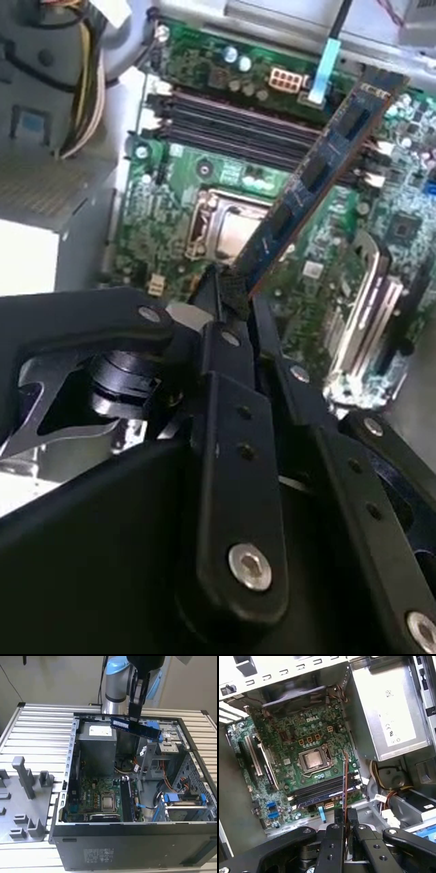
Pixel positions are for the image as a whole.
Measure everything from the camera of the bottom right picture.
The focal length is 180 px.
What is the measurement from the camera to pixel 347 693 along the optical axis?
0.304 meters

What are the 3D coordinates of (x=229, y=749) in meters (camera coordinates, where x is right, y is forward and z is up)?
(-0.206, 0.375, 0.031)

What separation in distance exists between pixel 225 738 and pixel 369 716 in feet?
0.991

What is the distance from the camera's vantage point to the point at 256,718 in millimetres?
331

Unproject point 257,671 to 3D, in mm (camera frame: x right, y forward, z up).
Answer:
(-150, 382, 198)

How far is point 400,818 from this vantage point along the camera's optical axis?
0.361m

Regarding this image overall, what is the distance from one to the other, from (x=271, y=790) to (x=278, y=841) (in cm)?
31.1

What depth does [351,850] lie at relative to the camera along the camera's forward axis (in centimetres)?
12.1

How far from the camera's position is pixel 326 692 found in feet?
0.863

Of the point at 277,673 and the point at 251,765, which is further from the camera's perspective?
the point at 251,765

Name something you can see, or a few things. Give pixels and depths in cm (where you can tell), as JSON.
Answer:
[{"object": "stick", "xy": [345, 782]}, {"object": "socket", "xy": [312, 758], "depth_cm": 38.7}]

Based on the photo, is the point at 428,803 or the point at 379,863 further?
the point at 428,803

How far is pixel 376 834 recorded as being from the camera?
4.47 inches

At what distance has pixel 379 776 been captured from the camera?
406 mm

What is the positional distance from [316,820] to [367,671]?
322 mm

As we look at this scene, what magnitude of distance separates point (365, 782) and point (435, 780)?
16.1 centimetres

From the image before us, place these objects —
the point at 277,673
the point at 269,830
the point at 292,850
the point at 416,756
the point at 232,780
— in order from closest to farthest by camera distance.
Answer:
the point at 292,850 < the point at 277,673 < the point at 416,756 < the point at 232,780 < the point at 269,830

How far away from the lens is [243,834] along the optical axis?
1.073ft
